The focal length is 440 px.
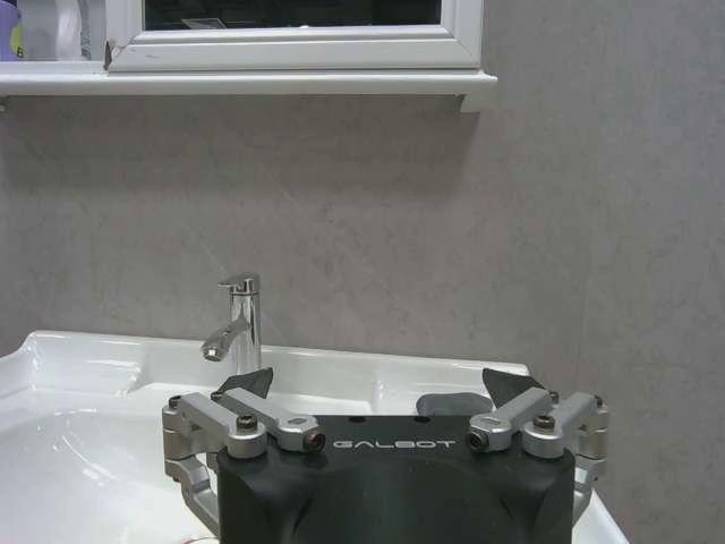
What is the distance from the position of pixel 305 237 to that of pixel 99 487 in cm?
44.1

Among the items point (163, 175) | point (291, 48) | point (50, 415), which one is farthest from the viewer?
point (163, 175)

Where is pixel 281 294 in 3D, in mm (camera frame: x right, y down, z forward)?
(-120, 30, 702)

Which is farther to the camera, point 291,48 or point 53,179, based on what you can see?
point 53,179

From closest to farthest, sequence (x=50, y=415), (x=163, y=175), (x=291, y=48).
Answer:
1. (x=291, y=48)
2. (x=50, y=415)
3. (x=163, y=175)

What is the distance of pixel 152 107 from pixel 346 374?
1.702 feet

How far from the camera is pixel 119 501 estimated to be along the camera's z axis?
57.4 centimetres

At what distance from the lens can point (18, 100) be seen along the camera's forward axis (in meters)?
0.723

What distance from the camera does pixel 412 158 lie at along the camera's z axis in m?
0.655

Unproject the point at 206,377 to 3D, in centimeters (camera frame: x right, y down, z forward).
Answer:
(-23.8, 16.2, 69.9)

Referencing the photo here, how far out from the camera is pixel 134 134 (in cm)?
70.4

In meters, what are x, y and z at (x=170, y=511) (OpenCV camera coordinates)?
(-0.243, 0.308, 0.571)

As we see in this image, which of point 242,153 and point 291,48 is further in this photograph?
point 242,153

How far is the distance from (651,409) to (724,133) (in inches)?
15.90

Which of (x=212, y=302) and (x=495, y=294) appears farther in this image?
(x=212, y=302)

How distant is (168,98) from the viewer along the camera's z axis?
0.690 meters

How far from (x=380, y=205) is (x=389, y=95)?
0.161 metres

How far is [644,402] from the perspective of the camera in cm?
65.3

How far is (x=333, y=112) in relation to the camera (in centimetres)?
66.2

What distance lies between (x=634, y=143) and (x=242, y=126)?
573 mm

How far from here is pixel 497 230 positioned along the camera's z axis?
65.2 cm

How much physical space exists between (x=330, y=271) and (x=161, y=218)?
0.949ft

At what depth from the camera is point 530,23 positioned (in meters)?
0.616
